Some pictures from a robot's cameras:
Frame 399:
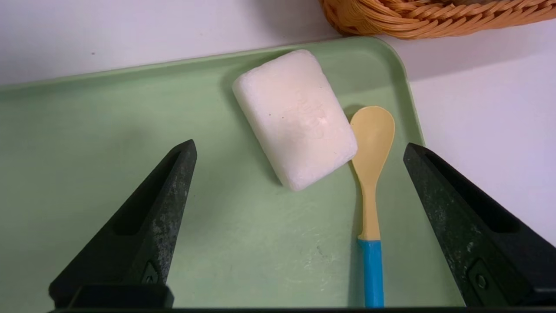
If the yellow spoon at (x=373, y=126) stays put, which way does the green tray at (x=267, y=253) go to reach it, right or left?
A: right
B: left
A: right
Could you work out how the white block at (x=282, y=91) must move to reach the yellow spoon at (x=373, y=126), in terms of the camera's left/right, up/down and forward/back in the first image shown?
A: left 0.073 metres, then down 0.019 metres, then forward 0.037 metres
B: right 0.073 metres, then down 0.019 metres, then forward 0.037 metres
B: right 0.073 metres, then down 0.019 metres, then forward 0.037 metres
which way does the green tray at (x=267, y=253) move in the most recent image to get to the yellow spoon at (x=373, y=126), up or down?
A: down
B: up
B: up
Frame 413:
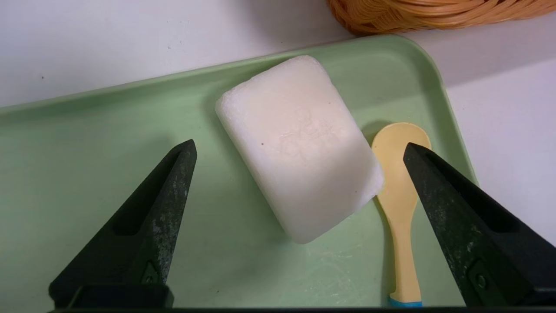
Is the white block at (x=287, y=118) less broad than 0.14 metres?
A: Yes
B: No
A: Yes
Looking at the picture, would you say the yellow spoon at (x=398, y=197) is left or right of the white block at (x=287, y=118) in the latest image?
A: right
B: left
A: right
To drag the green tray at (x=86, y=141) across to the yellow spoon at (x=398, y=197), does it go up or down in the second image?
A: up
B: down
B: down
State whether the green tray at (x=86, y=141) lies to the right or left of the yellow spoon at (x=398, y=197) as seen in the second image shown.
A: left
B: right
A: left
